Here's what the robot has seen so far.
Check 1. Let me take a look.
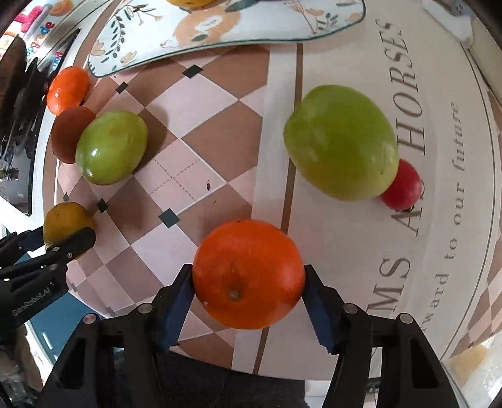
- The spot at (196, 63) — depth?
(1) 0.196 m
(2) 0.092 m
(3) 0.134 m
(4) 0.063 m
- (3) 0.134 m
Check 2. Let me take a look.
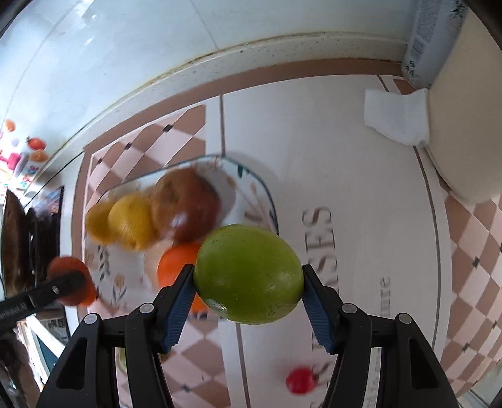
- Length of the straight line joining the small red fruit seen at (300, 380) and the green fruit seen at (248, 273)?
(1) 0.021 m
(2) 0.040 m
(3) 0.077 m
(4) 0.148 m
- (4) 0.148 m
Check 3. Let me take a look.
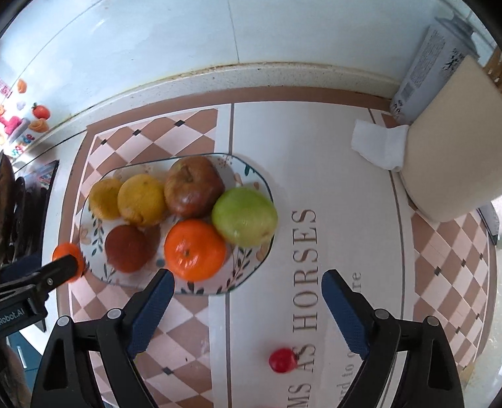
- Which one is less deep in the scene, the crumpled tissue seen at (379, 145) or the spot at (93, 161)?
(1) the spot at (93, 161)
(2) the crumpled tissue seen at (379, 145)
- (2) the crumpled tissue seen at (379, 145)
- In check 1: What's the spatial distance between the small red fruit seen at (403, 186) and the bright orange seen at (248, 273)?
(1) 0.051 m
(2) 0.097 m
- (2) 0.097 m
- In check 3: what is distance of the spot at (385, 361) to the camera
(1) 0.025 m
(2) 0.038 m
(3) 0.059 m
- (2) 0.038 m
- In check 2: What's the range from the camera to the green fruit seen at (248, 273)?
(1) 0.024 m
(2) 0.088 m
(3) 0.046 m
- (2) 0.088 m
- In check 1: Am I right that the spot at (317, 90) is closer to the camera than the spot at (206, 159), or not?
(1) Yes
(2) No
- (1) Yes
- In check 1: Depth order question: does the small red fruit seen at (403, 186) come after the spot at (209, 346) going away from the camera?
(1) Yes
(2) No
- (2) No
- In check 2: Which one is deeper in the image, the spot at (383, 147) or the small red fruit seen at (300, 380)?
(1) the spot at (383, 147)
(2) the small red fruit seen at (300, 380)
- (1) the spot at (383, 147)
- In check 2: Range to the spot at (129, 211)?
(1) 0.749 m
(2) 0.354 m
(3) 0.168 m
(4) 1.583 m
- (3) 0.168 m
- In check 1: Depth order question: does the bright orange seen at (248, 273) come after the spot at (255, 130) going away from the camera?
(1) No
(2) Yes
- (1) No
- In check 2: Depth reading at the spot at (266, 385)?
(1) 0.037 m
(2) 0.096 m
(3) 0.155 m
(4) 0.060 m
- (3) 0.155 m
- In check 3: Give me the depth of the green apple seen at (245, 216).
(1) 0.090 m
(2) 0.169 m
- (2) 0.169 m
